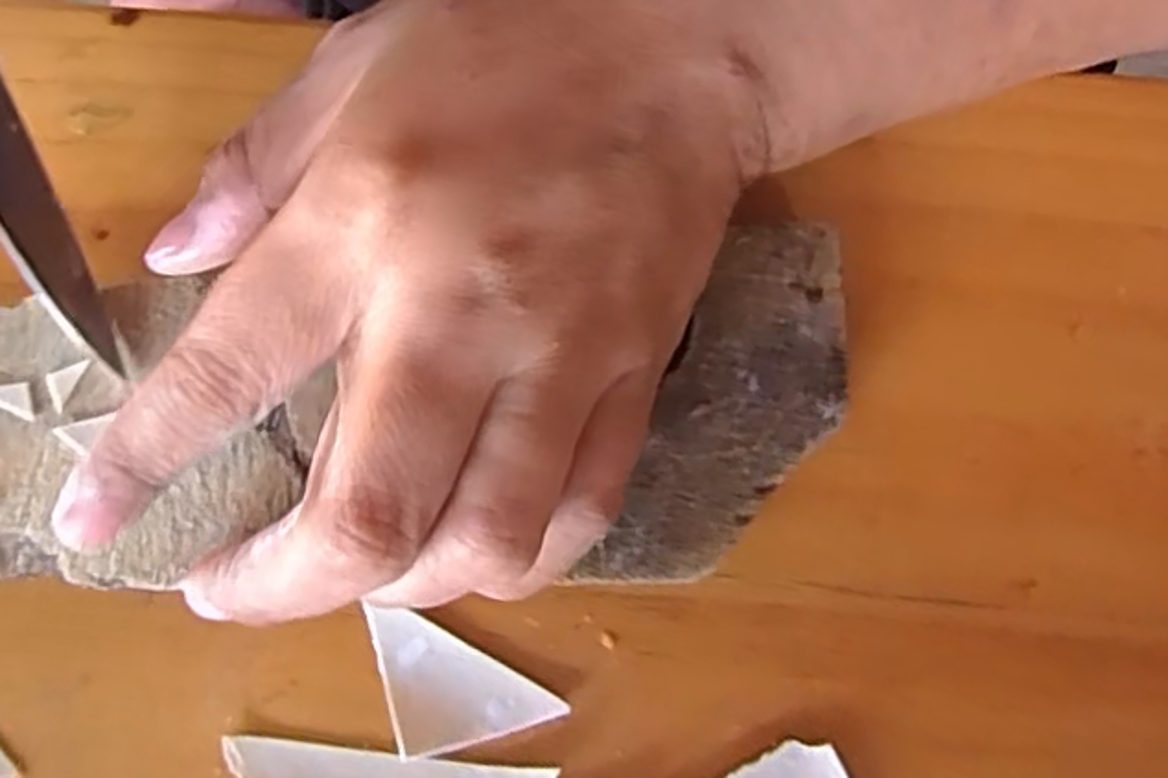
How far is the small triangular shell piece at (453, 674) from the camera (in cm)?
20.6
